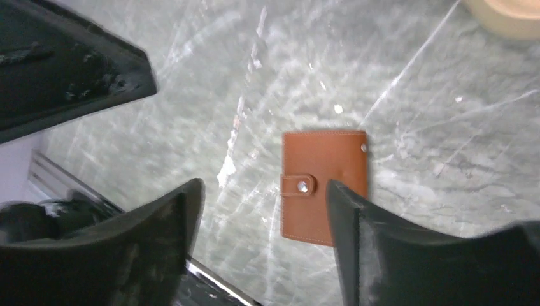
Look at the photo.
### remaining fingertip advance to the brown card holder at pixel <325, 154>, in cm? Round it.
8 cm.

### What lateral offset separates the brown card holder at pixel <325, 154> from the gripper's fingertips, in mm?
Right 51 mm.

